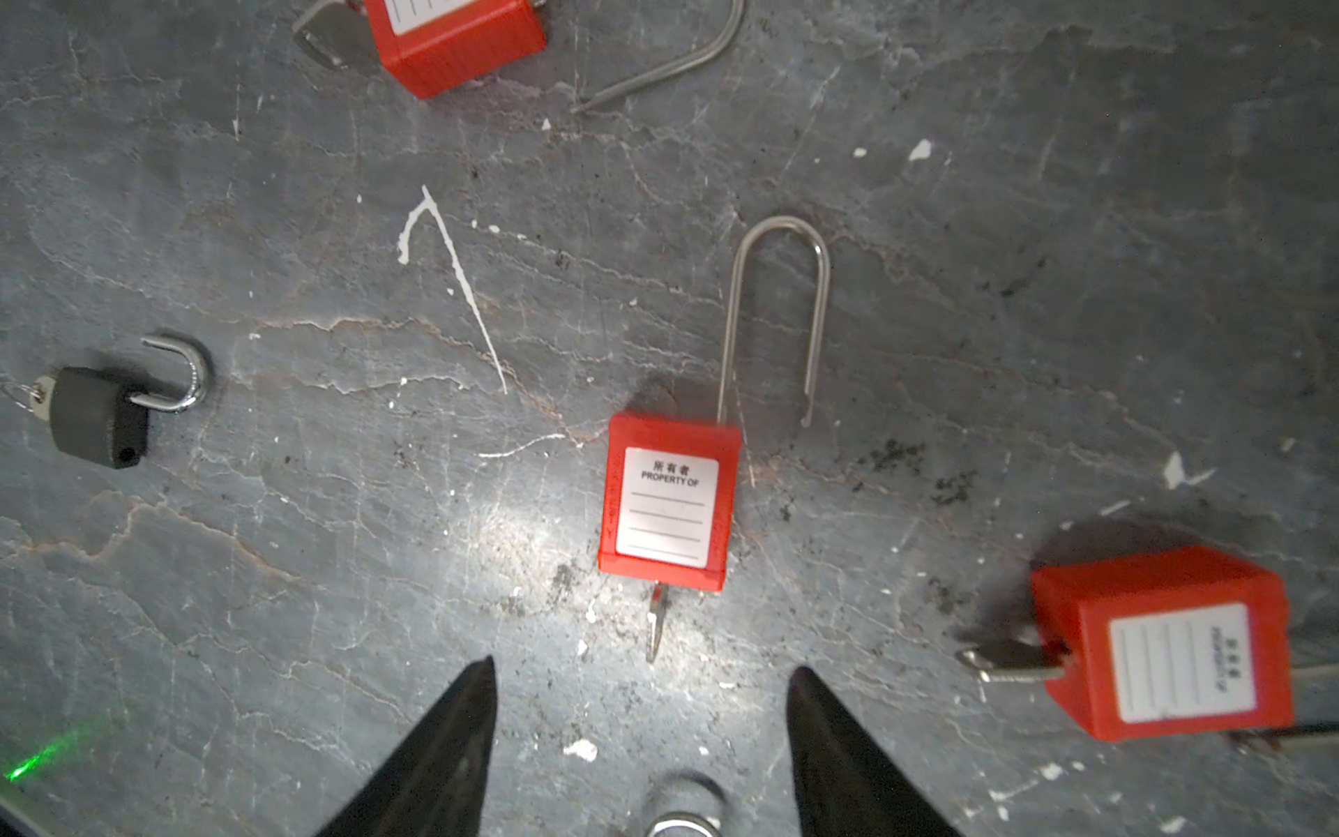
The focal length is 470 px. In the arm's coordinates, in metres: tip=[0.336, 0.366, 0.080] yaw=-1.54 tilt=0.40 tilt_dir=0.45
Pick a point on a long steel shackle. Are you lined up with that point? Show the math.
Long steel shackle: pixel (731, 328)
Spot straight below the gripper: (662, 580)
Gap right in the image ~ 0.019 m
Gap up in the image ~ 0.070 m
Image right, in the arm's axes = (cos(yaw), sin(yaw)) = (cos(-1.54), sin(-1.54)) = (0.031, -1.000)
Image up, in the arm's axes = (-sin(yaw), cos(yaw)) = (1.000, 0.031)
Move = gap right * image right + gap up * image up = 0.019 * (0.031, -1.000) + 0.070 * (1.000, 0.031) = (0.071, -0.017) m
New position = tip + move = (0.336, 0.366) + (0.071, -0.017) = (0.407, 0.349) m
Length of the move = sqrt(0.071**2 + (-0.017)**2) = 0.073 m
Lined up (within 0.02 m)? 0.073 >= 0.02, so no
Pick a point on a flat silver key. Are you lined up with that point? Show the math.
Flat silver key: pixel (655, 624)
Spot straight below the gripper: (662, 580)
Gap right in the image ~ -0.005 m
Gap up in the image ~ -0.025 m
Image right, in the arm's axes = (cos(yaw), sin(yaw)) = (cos(-1.54), sin(-1.54)) = (0.031, -1.000)
Image up, in the arm's axes = (-sin(yaw), cos(yaw)) = (1.000, 0.031)
Move = gap right * image right + gap up * image up = -0.005 * (0.031, -1.000) + (-0.025) * (1.000, 0.031) = (-0.025, 0.004) m
New position = tip + move = (0.336, 0.366) + (-0.025, 0.004) = (0.311, 0.370) m
Length of the move = sqrt((-0.025)**2 + 0.004**2) = 0.025 m
Lined up (within 0.02 m)? 0.025 >= 0.02, so no
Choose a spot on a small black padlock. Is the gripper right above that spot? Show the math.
Small black padlock: pixel (97, 416)
Spot straight below the gripper: (662, 580)
Gap right in the image ~ -0.219 m
Gap up in the image ~ 0.043 m
Image right, in the arm's axes = (cos(yaw), sin(yaw)) = (cos(-1.54), sin(-1.54)) = (0.031, -1.000)
Image up, in the arm's axes = (-sin(yaw), cos(yaw)) = (1.000, 0.031)
Move = gap right * image right + gap up * image up = -0.219 * (0.031, -1.000) + 0.043 * (1.000, 0.031) = (0.036, 0.220) m
New position = tip + move = (0.336, 0.366) + (0.036, 0.220) = (0.372, 0.586) m
Length of the move = sqrt(0.036**2 + 0.220**2) = 0.223 m
Lined up (within 0.02 m)? 0.223 >= 0.02, so no
